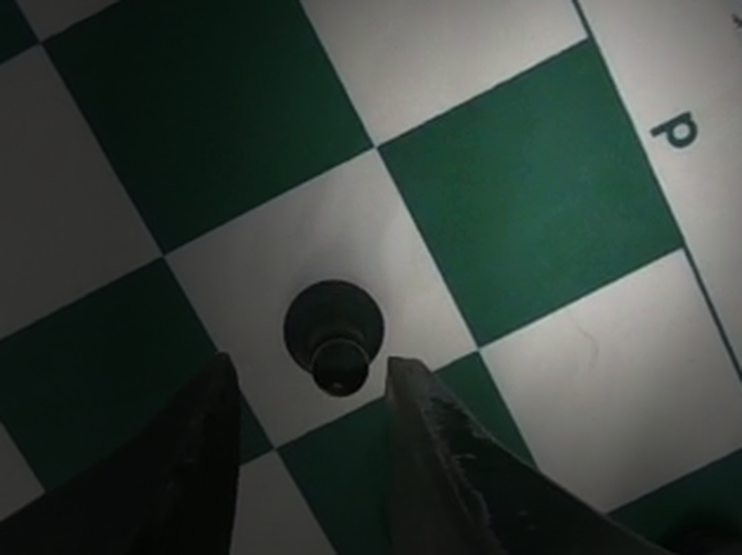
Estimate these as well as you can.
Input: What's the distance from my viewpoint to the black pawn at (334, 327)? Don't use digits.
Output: Six inches.
